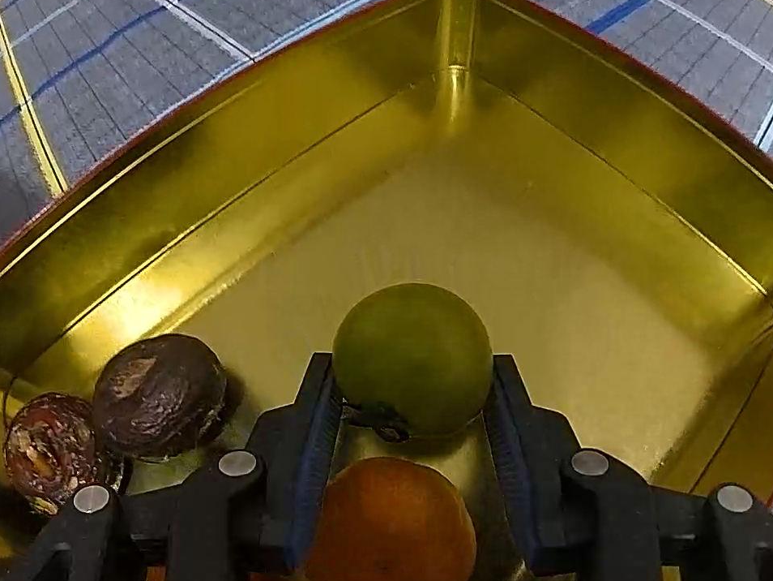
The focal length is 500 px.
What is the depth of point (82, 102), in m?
0.215
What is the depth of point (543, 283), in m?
0.156
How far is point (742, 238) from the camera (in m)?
0.146
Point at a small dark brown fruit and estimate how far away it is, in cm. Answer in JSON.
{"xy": [159, 394], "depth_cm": 10.7}
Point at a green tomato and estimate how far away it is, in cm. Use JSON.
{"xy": [411, 350], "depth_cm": 10.0}
